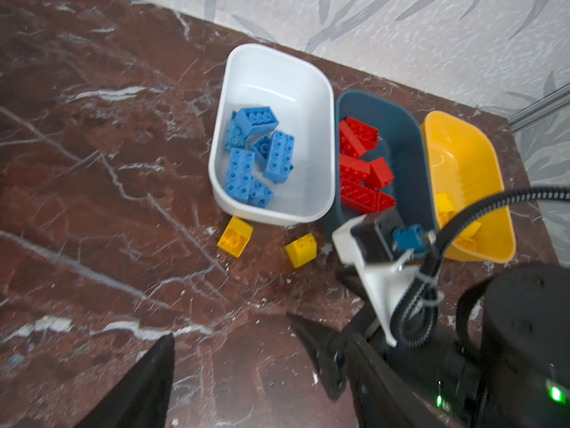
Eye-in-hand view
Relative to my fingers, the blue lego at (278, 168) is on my right.
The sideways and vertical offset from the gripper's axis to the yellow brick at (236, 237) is 0.029 meters left and 0.075 meters down.
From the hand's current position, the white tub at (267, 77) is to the right.
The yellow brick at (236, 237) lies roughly 0.211 meters from the fingertips.
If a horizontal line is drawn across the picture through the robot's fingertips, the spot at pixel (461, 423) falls below it.
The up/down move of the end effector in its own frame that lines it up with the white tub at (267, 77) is 0.095 meters up.
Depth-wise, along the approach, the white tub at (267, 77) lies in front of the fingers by 0.373 meters.
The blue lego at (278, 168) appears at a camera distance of 0.320 meters.
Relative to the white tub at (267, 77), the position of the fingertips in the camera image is lower.
